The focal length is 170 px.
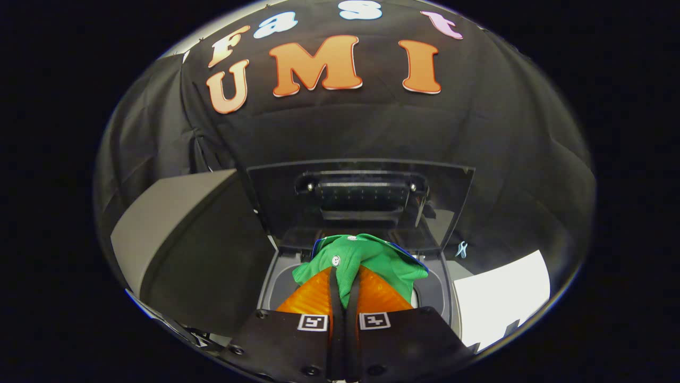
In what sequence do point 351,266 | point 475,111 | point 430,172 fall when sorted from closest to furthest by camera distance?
point 351,266, point 430,172, point 475,111

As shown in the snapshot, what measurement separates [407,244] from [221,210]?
0.376 metres

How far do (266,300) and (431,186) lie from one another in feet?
1.341

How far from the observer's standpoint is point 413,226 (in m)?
0.303

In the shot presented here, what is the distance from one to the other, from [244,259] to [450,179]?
0.413 m

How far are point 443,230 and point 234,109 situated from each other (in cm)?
101.7

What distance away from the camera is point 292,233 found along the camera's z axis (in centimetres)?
34.9

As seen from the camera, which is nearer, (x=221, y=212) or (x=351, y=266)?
(x=351, y=266)

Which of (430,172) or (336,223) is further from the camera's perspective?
(336,223)

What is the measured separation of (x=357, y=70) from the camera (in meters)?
0.506

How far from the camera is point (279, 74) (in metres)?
0.524

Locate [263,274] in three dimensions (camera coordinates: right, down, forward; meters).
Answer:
(-0.190, 0.212, 0.323)

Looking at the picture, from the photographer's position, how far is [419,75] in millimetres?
476

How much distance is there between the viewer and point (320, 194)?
279 mm

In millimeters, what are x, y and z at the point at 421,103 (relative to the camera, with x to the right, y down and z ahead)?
(317, -429, 558)

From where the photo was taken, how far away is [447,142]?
634 millimetres

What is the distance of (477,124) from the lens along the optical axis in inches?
21.29

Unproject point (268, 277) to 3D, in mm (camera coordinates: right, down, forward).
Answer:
(-175, 216, 317)

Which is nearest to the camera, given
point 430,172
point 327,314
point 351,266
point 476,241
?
point 327,314

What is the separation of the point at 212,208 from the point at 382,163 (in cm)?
28.6

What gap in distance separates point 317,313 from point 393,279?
85mm

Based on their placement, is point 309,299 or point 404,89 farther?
point 404,89

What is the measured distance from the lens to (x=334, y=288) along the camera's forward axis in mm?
100
